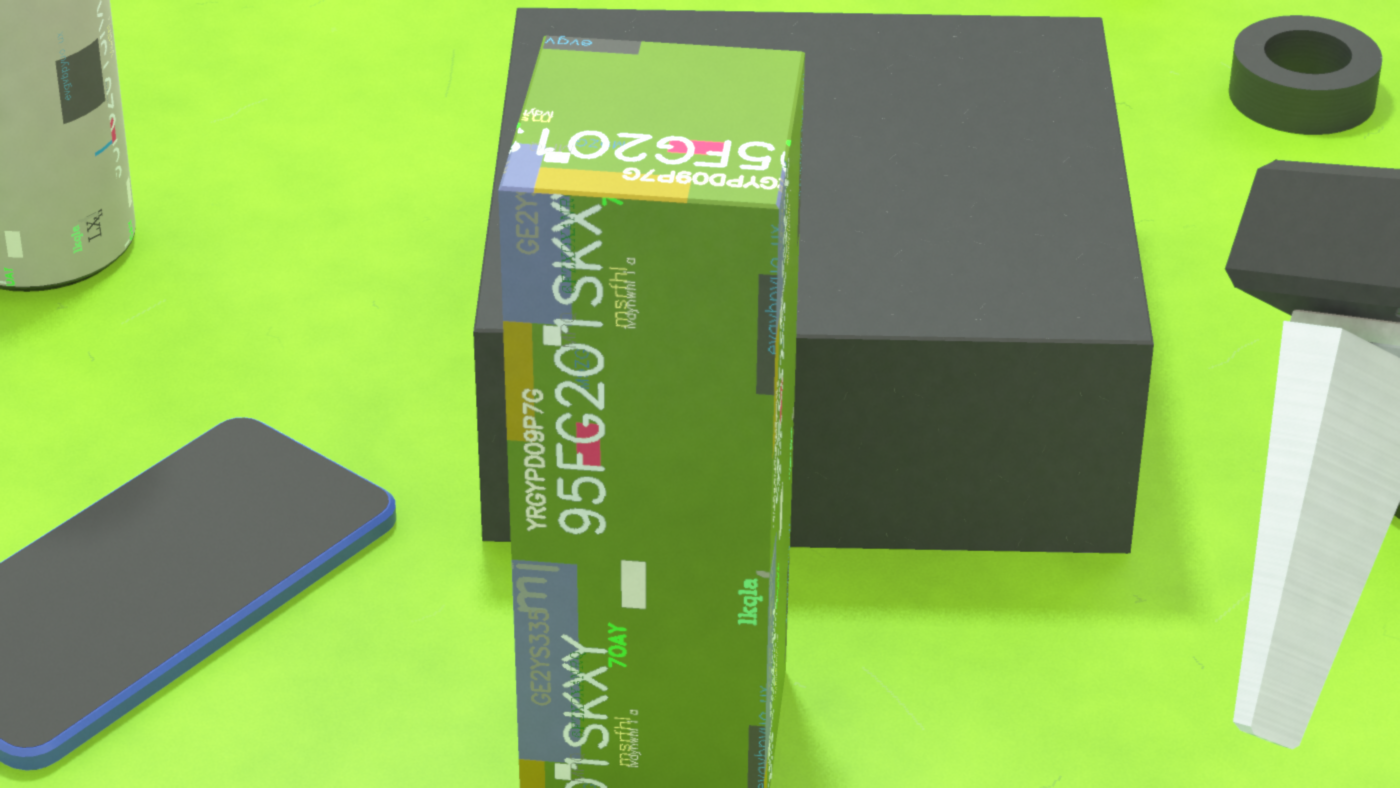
Q: please estimate depth for point (989, 322)
A: 93.4 cm
Q: Tell me how far it is between the box located at (651, 409) and the phone located at (167, 578).
A: 22.2 cm
Q: I want to know how far the phone located at (167, 578) is from the camera.
A: 94.9 cm
Q: So how far away from us is the box located at (651, 409) in this picture?
A: 79.0 cm
Q: How far off is point (40, 193) from whoever took this picture?
A: 105.6 cm
Q: Where along the depth axis is point (1122, 538), counting from the camera?
A: 97.0 cm
